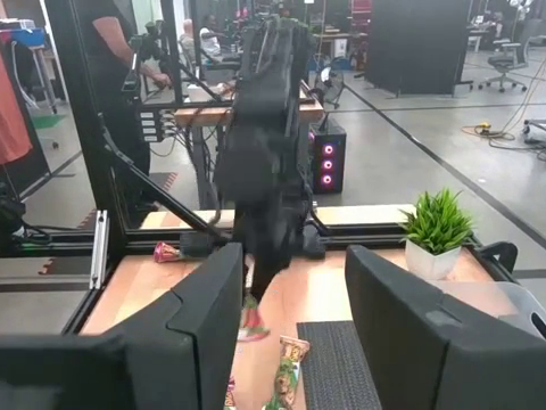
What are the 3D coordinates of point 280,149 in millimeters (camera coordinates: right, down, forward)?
(7, -56, 372)

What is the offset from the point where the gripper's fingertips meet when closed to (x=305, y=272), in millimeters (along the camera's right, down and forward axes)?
(53, 109, 584)

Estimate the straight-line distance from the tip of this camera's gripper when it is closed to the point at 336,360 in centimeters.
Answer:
46.4

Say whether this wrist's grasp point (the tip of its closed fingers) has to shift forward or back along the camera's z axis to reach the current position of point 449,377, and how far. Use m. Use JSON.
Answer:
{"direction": "back", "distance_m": 0.051}

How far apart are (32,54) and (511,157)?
4695mm

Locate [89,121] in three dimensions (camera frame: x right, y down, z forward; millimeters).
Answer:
(-325, -148, 634)

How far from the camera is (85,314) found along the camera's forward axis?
0.606 meters

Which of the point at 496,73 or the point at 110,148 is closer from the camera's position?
the point at 110,148

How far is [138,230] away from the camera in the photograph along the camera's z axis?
795 millimetres

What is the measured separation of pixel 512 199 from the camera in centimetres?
266.6

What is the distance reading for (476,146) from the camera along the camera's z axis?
367.6 cm

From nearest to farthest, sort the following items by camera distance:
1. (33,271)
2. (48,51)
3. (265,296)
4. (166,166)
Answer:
(265,296), (33,271), (166,166), (48,51)

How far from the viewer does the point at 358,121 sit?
454.1 cm

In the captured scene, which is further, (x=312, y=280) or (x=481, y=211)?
(x=481, y=211)

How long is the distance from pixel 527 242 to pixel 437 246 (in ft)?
6.505

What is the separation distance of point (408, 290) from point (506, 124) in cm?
493.2

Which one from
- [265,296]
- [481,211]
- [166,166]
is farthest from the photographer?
[166,166]

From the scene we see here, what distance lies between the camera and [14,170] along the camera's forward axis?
2.866 meters

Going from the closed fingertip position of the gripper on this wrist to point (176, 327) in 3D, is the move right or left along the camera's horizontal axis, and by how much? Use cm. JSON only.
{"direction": "left", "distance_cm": 2.3}

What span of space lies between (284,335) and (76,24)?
23.29 inches

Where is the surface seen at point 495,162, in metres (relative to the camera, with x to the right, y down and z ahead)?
(1.979, -0.380, 3.312)

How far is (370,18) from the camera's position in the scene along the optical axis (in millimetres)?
5057

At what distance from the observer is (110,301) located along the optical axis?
0.635 m

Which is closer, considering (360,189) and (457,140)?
(360,189)

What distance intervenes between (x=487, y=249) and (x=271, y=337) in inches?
17.55

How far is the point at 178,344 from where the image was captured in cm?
5.5

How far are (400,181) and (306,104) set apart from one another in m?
1.426
